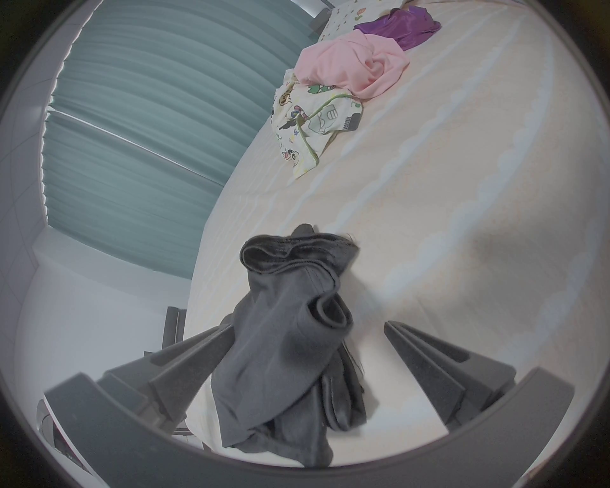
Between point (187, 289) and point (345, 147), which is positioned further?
point (187, 289)

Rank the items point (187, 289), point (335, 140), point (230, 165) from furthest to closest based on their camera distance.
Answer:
point (187, 289)
point (230, 165)
point (335, 140)

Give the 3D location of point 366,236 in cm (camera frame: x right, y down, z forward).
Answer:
(5.1, -0.7, 12.9)

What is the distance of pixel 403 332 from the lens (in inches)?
2.75

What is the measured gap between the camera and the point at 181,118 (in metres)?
0.94

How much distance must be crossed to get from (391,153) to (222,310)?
39.3 cm

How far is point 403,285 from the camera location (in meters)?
0.10

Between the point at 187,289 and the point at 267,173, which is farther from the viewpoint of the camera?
the point at 187,289

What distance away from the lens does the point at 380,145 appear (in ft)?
0.48

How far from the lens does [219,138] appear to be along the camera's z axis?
1164mm

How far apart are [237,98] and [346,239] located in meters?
1.55

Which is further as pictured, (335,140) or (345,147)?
(335,140)

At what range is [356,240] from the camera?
13.6 centimetres

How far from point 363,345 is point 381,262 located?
6.0cm

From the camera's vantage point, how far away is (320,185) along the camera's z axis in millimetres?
200

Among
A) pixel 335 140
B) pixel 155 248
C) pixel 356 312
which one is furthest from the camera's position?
pixel 155 248

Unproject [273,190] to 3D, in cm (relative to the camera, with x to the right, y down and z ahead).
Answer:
(-6.2, -10.6, 31.3)

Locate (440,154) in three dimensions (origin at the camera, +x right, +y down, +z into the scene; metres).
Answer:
(0.107, -0.071, 0.096)

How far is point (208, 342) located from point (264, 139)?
785 mm

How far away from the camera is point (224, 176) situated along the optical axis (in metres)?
1.41

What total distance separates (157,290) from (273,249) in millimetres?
2578

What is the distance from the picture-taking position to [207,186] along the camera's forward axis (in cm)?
141.5

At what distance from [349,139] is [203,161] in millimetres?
1564
